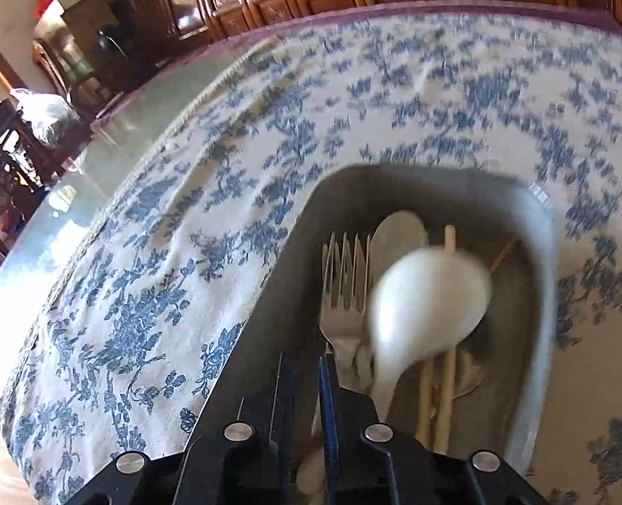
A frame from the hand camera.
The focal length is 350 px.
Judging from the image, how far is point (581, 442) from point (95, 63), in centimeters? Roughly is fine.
201 cm
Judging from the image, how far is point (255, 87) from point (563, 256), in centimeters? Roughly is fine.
44 cm
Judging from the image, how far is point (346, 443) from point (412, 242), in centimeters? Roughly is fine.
13 cm
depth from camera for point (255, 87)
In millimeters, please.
453 mm
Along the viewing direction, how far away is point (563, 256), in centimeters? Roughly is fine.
17 cm
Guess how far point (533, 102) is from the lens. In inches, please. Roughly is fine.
10 in
